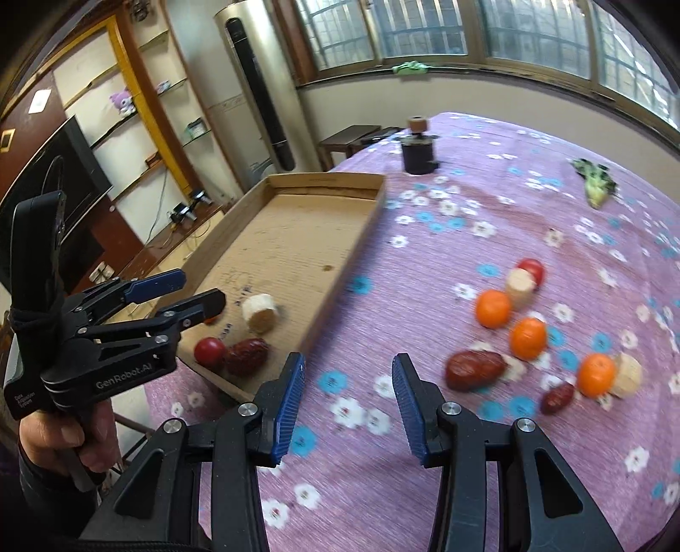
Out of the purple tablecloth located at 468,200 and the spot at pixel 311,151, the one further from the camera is the spot at pixel 311,151.
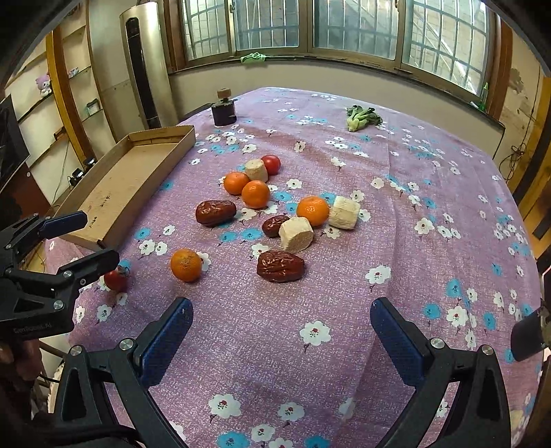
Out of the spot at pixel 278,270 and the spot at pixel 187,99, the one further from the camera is the spot at pixel 187,99.
